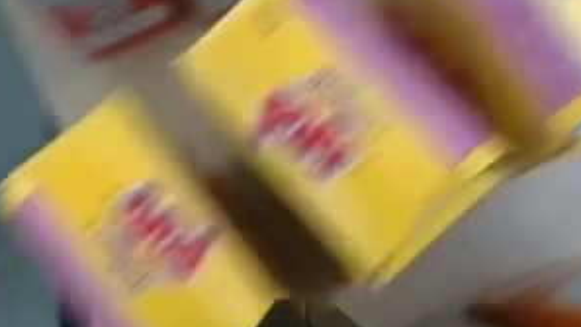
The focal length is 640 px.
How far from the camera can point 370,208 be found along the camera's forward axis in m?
0.142

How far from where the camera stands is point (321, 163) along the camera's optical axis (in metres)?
0.144

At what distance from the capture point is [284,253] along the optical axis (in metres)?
0.263

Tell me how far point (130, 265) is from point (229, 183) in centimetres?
12.5

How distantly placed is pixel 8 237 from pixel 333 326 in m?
1.360

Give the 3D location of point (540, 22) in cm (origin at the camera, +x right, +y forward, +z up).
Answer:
(5.3, 14.4, 3.0)

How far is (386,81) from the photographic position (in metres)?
0.144

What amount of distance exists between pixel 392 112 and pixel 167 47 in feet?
0.523

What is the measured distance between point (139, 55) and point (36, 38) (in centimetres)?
5.0

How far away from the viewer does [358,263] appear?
0.141m

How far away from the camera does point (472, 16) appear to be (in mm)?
151

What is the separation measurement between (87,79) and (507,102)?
0.189 m

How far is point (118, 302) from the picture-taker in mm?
142

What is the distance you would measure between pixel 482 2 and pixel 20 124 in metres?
1.358

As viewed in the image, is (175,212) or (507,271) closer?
(175,212)

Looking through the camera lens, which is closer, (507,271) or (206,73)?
(206,73)

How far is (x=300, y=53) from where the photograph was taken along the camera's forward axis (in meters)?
0.148

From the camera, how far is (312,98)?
0.480ft

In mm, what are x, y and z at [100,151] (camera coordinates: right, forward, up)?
(-45, 149, 3)

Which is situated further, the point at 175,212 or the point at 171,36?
the point at 171,36

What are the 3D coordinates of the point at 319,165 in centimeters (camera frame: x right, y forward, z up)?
(0.6, 14.4, -0.1)
